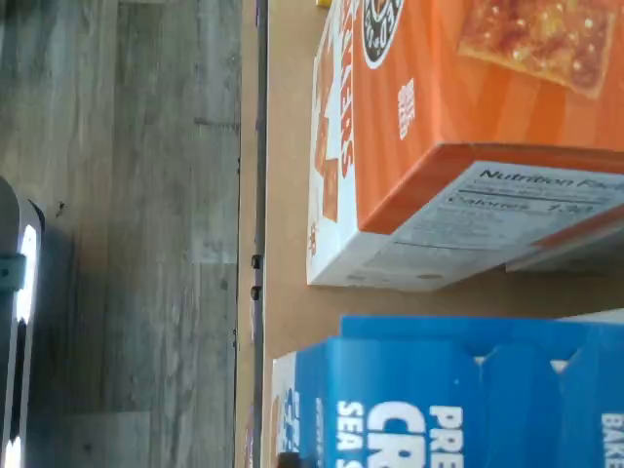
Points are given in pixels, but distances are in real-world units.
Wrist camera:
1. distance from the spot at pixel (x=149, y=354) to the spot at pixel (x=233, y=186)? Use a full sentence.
Measured in 3D, the distance from the spot at pixel (x=149, y=354) to the spot at pixel (x=233, y=186) is 329mm.
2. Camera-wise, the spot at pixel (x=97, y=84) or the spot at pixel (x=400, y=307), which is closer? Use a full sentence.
Checking the spot at pixel (x=97, y=84) against the spot at pixel (x=400, y=307), the one with less depth is the spot at pixel (x=400, y=307).
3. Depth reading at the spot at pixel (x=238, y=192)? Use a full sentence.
From the viewpoint of this photo, the spot at pixel (x=238, y=192) is 1075mm away.
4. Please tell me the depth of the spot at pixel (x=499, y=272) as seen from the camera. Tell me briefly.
The spot at pixel (x=499, y=272) is at a depth of 338mm.
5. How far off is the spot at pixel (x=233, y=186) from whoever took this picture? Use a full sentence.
Along the camera's viewing axis, the spot at pixel (x=233, y=186) is 1078mm out.
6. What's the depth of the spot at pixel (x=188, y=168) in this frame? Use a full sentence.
From the viewpoint of this photo, the spot at pixel (x=188, y=168) is 1071mm away.
